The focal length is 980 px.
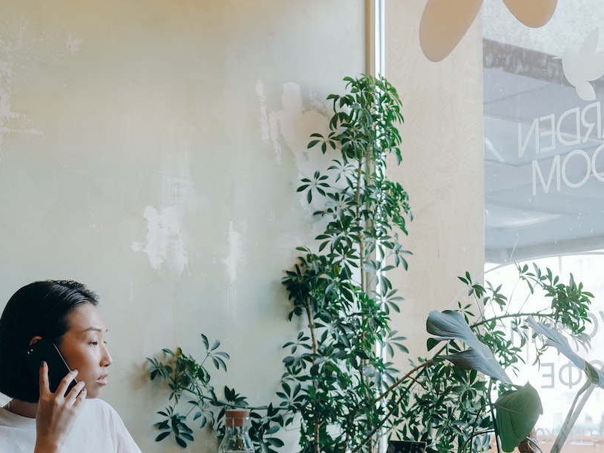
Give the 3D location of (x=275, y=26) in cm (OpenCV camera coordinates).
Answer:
(-10, -75, 376)

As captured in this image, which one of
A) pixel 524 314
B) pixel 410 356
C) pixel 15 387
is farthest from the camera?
pixel 410 356

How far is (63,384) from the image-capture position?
7.66 feet

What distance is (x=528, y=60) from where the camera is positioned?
3470mm

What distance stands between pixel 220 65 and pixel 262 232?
62 centimetres

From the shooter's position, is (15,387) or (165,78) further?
(165,78)

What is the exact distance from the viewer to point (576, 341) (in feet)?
10.1

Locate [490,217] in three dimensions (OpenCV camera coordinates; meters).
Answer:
(0.69, -0.03, 3.55)

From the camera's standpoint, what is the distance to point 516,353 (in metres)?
3.27

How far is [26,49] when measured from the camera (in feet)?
10.4

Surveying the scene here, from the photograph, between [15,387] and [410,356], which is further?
[410,356]

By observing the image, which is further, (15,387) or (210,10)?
(210,10)

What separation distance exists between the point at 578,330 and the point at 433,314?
53cm

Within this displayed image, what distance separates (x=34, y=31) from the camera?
10.5ft

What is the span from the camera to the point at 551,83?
3.36 metres

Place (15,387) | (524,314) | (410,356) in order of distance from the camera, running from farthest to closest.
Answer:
1. (410,356)
2. (524,314)
3. (15,387)

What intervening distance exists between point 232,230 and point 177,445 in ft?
2.53

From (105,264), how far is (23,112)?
0.53 meters

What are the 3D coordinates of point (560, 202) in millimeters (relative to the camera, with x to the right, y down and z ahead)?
(871, -83, 3251)

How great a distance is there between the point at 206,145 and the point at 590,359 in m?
1.51

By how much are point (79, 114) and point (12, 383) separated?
1.06 meters

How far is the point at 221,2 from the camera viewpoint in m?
3.64

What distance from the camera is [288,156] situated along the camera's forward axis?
3.68 m
